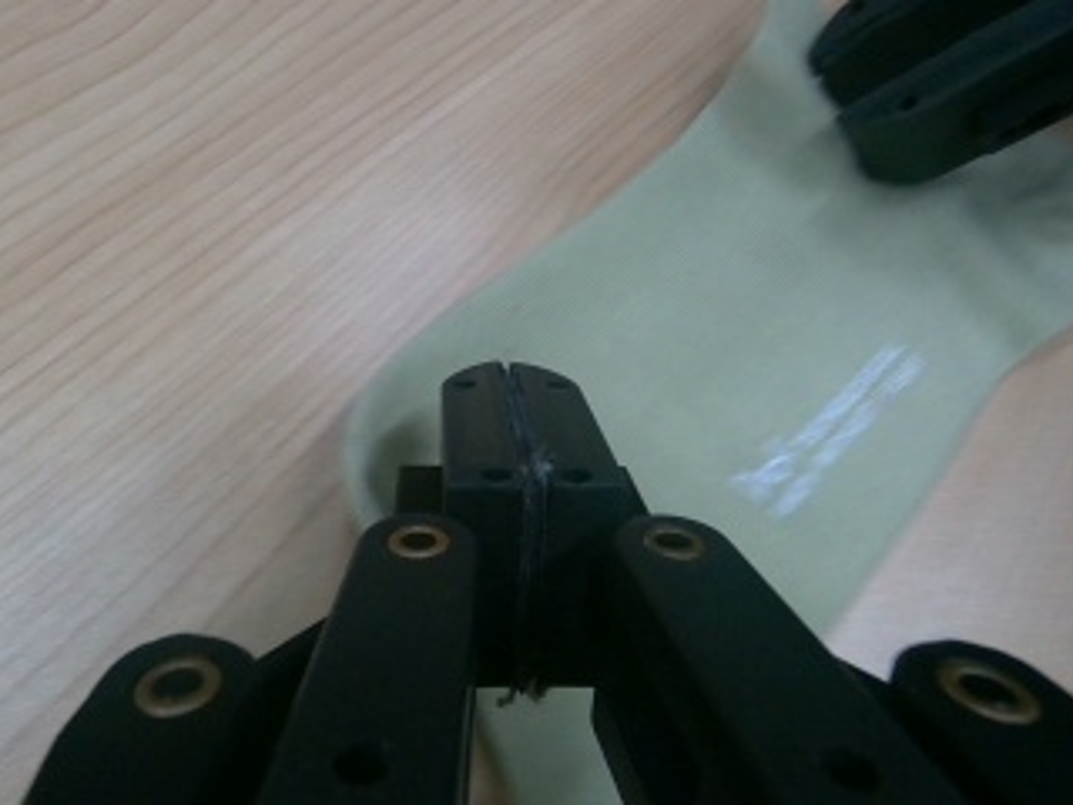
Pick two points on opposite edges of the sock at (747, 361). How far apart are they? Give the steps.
Physical size ≈ 7.8 cm
Edge pixels: (590, 218), (912, 512)
Apparent size = √((912 - 590)² + (512 - 218)²) = 436 px
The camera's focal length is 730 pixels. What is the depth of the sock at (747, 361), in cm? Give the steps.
Depth = focal length × physical size / apparent size = 730 × 7.8 / 436 = 13.1 cm
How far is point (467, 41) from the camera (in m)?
0.168
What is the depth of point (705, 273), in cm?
14.1
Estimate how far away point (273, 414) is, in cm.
12.3
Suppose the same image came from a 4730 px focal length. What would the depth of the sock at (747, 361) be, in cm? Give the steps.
Depth = focal length × physical size / apparent size = 4730 × 7.8 / 436 = 84.6 cm
